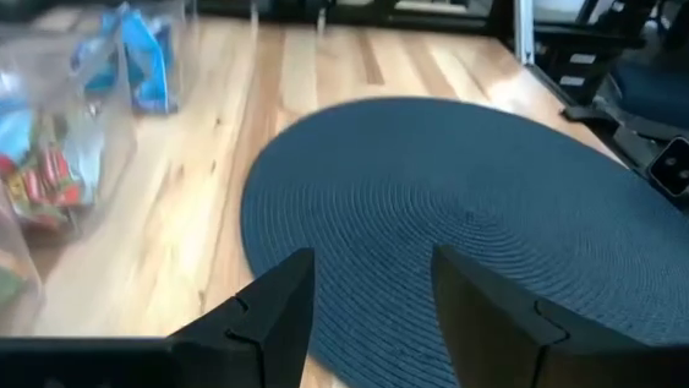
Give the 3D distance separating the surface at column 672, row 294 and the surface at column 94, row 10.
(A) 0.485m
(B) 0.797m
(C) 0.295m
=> (B) 0.797m
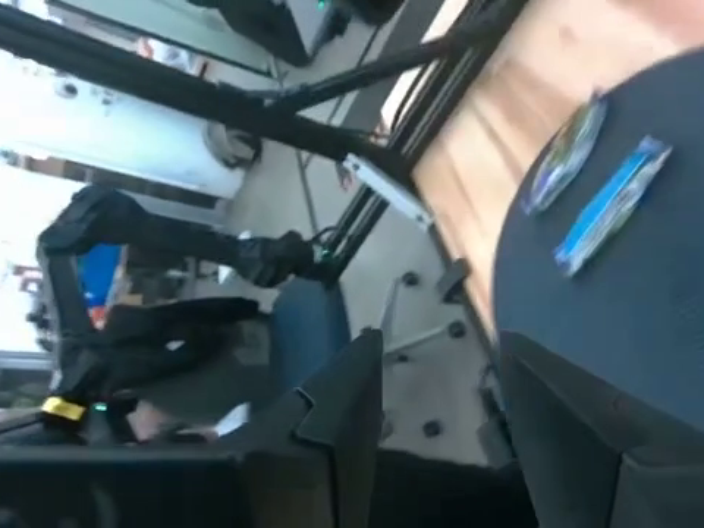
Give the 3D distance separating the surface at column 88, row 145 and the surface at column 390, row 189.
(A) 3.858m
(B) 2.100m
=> (A) 3.858m
